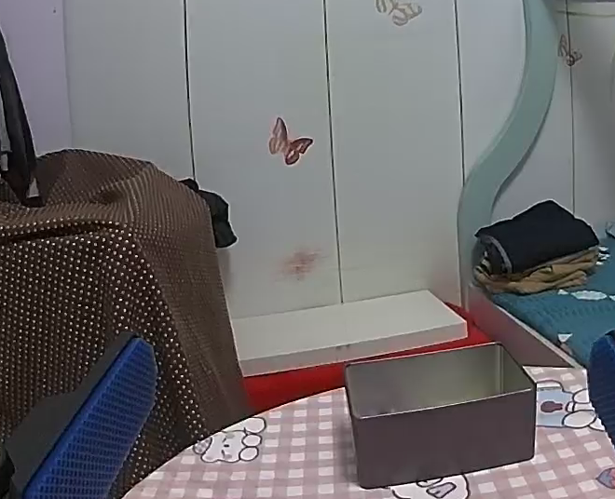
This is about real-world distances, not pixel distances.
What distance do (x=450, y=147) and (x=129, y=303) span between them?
1.165 metres

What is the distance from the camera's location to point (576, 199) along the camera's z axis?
1785 mm

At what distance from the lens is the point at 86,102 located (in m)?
1.538

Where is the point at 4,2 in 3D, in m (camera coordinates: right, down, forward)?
(-0.875, -0.654, 1.352)

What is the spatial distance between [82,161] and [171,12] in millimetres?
502

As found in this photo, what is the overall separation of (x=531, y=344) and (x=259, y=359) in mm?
680

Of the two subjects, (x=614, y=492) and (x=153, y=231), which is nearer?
(x=614, y=492)

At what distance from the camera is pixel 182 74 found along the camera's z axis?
1.558 meters

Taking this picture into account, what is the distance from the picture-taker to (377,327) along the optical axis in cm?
155.7

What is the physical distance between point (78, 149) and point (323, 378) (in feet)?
3.060

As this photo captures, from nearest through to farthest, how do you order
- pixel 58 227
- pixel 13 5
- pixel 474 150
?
pixel 58 227 < pixel 13 5 < pixel 474 150

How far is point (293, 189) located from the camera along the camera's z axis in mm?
1676

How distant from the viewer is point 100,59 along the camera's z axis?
4.969 feet

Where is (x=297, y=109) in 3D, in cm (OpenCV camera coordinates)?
(-3.1, -39.9, 162.3)

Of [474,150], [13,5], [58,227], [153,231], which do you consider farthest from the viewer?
[474,150]

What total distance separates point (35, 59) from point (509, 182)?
1.471 meters

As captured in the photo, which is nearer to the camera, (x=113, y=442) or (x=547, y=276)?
(x=113, y=442)

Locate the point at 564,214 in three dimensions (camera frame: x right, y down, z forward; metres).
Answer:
(0.750, -0.092, 1.576)

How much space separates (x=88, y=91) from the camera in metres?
1.532

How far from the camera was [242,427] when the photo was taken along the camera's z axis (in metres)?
0.538

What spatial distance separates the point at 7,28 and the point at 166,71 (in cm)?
49.0

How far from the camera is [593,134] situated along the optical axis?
68.51 inches
